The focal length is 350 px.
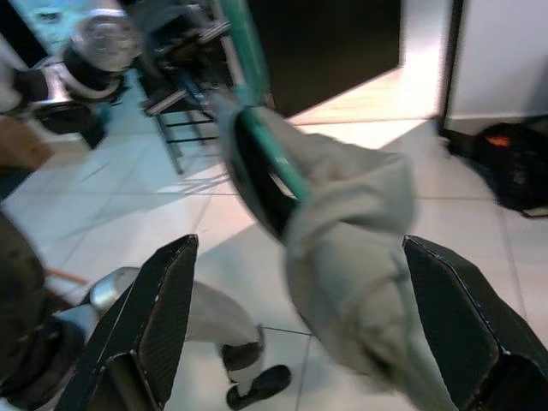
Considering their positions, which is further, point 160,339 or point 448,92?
point 448,92

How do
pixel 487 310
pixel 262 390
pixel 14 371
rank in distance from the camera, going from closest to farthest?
pixel 487 310 → pixel 14 371 → pixel 262 390

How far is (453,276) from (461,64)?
1.19m

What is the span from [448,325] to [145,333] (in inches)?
2.73

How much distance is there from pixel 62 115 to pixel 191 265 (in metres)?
0.38

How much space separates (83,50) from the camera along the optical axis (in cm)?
35.9

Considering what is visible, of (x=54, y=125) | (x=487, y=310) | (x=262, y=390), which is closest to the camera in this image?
(x=487, y=310)

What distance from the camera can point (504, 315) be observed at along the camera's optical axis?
7.2 centimetres

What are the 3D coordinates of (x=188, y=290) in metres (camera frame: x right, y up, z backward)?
(-0.025, -0.026, -0.099)

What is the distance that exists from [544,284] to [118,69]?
107.6 centimetres

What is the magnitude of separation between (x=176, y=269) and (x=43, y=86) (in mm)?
391

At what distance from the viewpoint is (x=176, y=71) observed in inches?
12.58

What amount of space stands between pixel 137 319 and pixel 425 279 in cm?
7.6

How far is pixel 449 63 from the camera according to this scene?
1.05m

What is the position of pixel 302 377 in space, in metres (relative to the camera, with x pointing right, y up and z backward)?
(0.074, -0.463, -0.901)

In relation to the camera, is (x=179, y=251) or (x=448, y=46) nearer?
(x=179, y=251)

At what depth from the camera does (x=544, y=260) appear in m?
0.92

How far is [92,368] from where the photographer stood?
0.207 ft

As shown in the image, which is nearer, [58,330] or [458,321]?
[458,321]

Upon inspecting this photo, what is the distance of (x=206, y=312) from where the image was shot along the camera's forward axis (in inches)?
21.44

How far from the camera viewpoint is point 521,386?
6.6cm

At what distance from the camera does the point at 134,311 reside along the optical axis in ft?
0.24

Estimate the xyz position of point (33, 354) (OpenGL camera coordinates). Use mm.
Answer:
(-208, -133, -297)
